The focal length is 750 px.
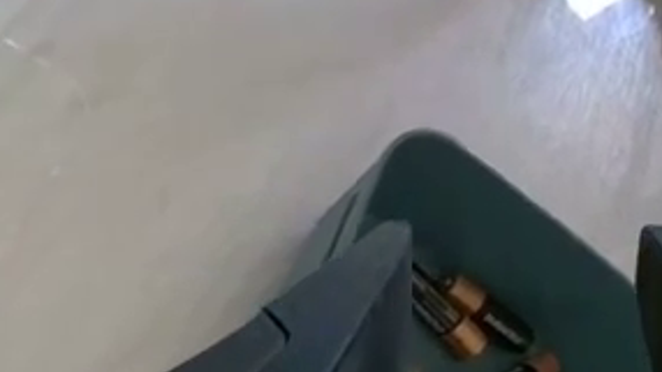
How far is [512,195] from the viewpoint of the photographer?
28.7 centimetres

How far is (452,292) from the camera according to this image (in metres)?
0.313

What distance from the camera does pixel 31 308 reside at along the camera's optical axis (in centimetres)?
23.6

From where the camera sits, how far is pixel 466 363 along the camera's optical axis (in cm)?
31.2

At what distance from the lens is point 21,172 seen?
24.9 centimetres

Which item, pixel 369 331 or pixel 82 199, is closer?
pixel 369 331

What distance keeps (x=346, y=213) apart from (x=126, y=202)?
74mm

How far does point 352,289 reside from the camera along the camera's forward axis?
83mm

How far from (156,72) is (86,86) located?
2.7cm

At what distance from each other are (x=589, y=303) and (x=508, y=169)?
9.4 cm

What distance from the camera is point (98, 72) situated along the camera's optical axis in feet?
0.908

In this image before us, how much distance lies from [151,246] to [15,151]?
52 millimetres

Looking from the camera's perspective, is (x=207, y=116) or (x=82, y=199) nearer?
(x=82, y=199)

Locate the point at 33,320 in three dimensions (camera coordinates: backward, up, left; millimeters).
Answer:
(-235, -39, 85)

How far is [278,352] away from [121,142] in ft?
0.705

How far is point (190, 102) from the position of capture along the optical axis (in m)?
0.294

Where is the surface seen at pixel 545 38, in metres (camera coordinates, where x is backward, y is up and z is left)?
(-0.457, 0.094, -0.136)

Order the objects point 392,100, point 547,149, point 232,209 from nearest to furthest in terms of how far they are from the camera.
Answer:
point 232,209 < point 392,100 < point 547,149

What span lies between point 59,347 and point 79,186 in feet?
0.171

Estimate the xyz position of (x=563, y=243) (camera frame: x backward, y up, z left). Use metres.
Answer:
(-0.300, -0.024, -0.095)

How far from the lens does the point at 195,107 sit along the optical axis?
294mm

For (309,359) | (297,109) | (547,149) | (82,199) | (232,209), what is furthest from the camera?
(547,149)

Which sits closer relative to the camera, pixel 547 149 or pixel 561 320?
pixel 561 320
